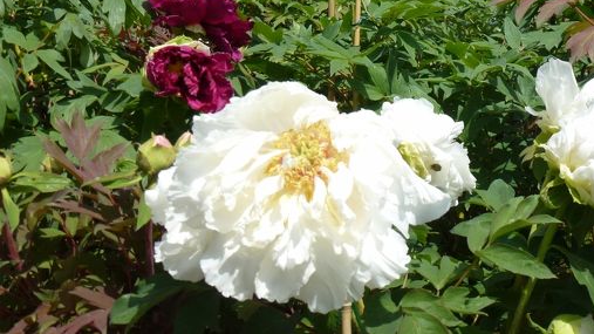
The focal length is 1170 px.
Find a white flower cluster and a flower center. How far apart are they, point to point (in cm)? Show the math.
White flower cluster: pixel (305, 195), depth: about 93.8 cm
Flower center: pixel (306, 157), depth: about 94.7 cm
Difference across the image: about 2.9 cm
Depth difference = 94.7 - 93.8 = 0.9 cm
Distance = sqrt(difference across the image^2 + depth difference^2) = sqrt(2.9^2 + 0.9^2) = 3.0 cm
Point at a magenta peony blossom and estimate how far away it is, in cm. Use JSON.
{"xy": [200, 13], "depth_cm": 135.3}
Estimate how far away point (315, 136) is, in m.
0.957
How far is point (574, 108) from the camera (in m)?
1.108
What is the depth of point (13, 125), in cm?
139.2
